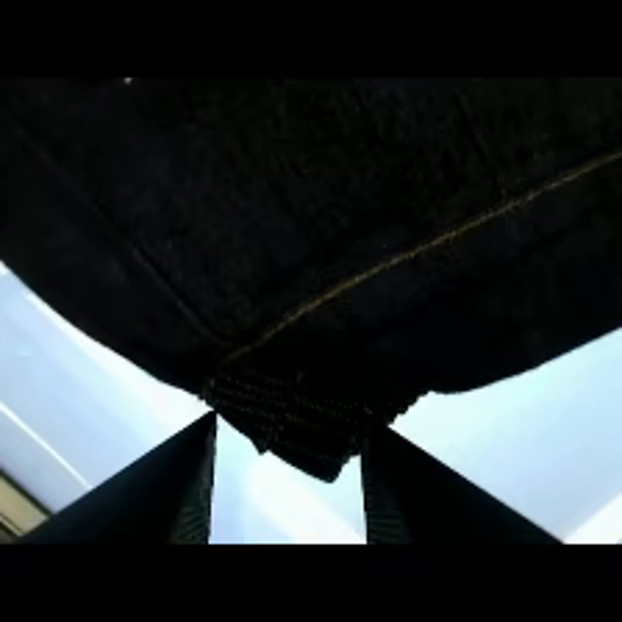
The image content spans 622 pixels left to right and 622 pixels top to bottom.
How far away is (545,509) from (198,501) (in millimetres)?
133

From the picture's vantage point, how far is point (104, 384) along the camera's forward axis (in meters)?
0.226

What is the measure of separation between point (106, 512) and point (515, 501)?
160 mm

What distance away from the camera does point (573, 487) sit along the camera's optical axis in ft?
0.755

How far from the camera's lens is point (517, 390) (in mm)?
220

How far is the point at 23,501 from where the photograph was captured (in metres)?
0.240

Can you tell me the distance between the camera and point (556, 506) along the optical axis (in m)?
0.233

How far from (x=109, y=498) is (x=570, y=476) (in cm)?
16.9

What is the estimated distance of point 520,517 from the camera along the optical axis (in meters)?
0.133

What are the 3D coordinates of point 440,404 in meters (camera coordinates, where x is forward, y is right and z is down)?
(0.223, 0.060, 0.020)

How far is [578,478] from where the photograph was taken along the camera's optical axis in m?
0.229

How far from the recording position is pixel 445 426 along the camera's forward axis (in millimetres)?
225

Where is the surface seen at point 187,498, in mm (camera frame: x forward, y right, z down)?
(167, -22, 40)

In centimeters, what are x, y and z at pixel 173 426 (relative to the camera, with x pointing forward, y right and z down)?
(23.3, -3.5, 3.0)

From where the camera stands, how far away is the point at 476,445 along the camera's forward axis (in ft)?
0.744

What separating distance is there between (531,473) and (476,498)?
10.1 centimetres
